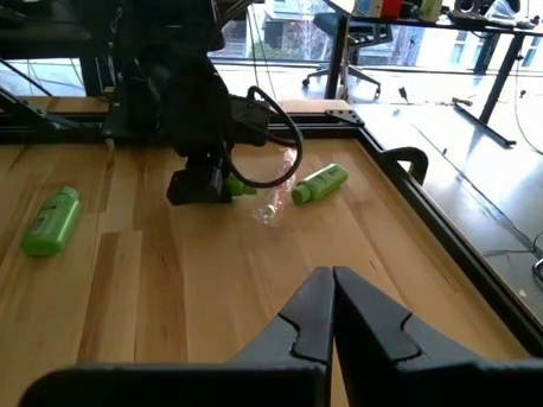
(1) What does the green bottle at (46, 237) measure across? Report lengths in cm. Reply in plain English.
Solution: The real-world width of the green bottle at (46, 237) is close to 4.1 centimetres.
(2) In this picture, how far from the camera is the green bottle at (46, 237)? Report lengths in cm. Reply in plain English.
Solution: From the look of it, the green bottle at (46, 237) is 38.9 centimetres from the camera.
